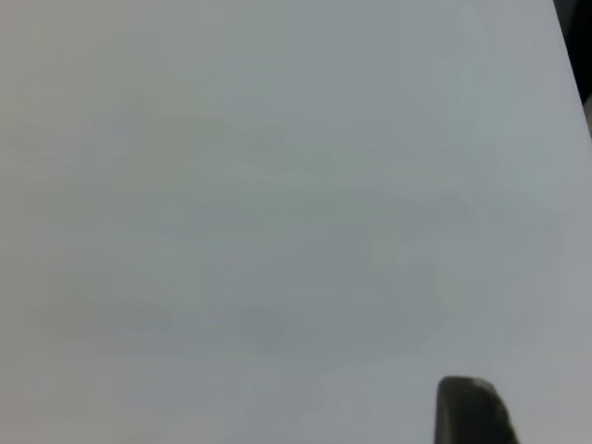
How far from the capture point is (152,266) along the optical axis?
0.52 metres

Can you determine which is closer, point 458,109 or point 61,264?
point 61,264

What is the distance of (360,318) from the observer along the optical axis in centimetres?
51.2

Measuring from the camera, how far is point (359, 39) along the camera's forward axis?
2.051 feet

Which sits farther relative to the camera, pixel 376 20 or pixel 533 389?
pixel 376 20

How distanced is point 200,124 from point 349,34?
0.467ft

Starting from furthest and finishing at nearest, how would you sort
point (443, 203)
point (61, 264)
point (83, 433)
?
1. point (443, 203)
2. point (61, 264)
3. point (83, 433)

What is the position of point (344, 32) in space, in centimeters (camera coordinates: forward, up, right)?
(62.7, 14.6, 3.7)

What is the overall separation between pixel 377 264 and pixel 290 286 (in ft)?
0.20

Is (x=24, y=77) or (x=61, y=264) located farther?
(x=24, y=77)

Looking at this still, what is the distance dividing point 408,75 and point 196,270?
0.22 metres

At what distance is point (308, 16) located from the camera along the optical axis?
2.071 ft

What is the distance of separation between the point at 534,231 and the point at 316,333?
16.9 cm

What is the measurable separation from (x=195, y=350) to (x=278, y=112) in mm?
188

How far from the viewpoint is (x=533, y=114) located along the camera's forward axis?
0.60 meters

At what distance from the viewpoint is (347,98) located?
0.60 metres

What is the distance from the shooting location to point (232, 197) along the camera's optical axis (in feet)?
1.79

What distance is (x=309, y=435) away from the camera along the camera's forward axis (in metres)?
0.47

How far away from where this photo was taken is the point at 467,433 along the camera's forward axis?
0.344 feet

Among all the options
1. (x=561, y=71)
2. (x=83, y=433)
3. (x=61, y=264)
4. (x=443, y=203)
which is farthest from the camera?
(x=561, y=71)

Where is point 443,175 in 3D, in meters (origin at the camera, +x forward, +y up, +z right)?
(0.571, 0.033, 0.103)

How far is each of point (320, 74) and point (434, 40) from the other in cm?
9.7

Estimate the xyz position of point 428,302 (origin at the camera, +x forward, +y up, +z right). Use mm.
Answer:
(522, -51, 84)
